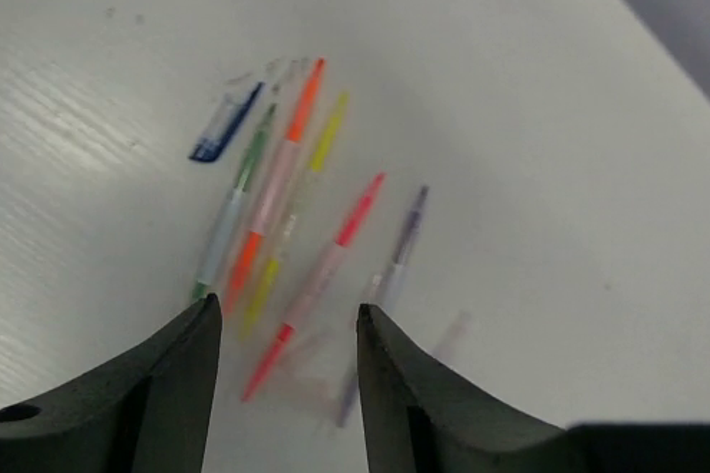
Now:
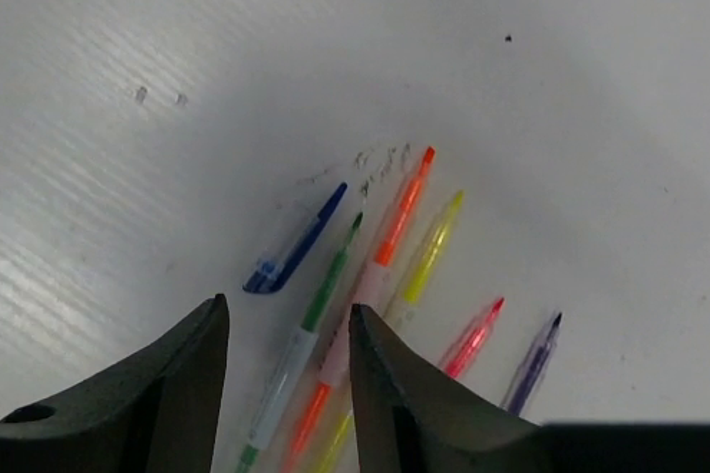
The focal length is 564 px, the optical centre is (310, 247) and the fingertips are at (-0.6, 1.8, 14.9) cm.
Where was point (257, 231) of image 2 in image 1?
[198, 116]
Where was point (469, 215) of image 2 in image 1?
[354, 109]
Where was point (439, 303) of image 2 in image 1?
[337, 174]
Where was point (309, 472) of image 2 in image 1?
[246, 307]
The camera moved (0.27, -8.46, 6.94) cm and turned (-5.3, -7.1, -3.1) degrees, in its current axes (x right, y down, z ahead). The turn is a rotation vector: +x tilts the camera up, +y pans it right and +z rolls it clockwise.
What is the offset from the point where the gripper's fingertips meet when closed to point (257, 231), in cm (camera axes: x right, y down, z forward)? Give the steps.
Same point in image 1: (198, 116)
Lens distortion: small
With the camera's turn undone = (198, 116) rotated by (5.3, 7.1, 3.1) degrees = (276, 58)
Shift in y = 58 − 231 = -173 px
Pixels from centre = 58 − 247 = -189 px
Depth = (focal length × move down − pixels from centre × move ahead) ÷ shift = (564 × (-8.46) − (-189) × 6.94) ÷ (-173) = (-4771.44 − (-1311.66)) ÷ (-173) = -3459.78 ÷ (-173) = 20.0 cm
Right of the camera = (x − centre x) × depth ÷ focal length = (257 − 310) × 20.0 ÷ 564 = -1.9 cm
Down from the camera = (y − centre y) × depth ÷ focal length = (231 − 247) × 20.0 ÷ 564 = -0.6 cm
Offset = (right, down, depth) − fingertips = (-1.9, -0.6, 20.0) − (-0.6, 1.8, 14.9) = (-1.3, -2.4, 5.1) cm
Between the fingers? no
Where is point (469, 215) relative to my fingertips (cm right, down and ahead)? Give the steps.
Same point in image 1: (354, 109)
Lens distortion: small
With the camera's turn undone = (354, 109) rotated by (5.3, 7.1, 3.1) degrees = (437, 54)
Shift in y = 54 − 215 = -161 px
Pixels from centre = 54 − 247 = -193 px
Depth = (focal length × move down − pixels from centre × move ahead) ÷ shift = (564 × (-8.46) − (-193) × 6.94) ÷ (-161) = (-4771.44 − (-1339.42)) ÷ (-161) = -3432.02 ÷ (-161) = 21.3 cm
Right of the camera = (x − centre x) × depth ÷ focal length = (469 − 310) × 21.3 ÷ 564 = 6.0 cm
Down from the camera = (y − centre y) × depth ÷ focal length = (215 − 247) × 21.3 ÷ 564 = -1.2 cm
Offset = (right, down, depth) − fingertips = (6.0, -1.2, 21.3) − (-0.6, 1.8, 14.9) = (6.6, -3.0, 6.4) cm
Between the fingers? no
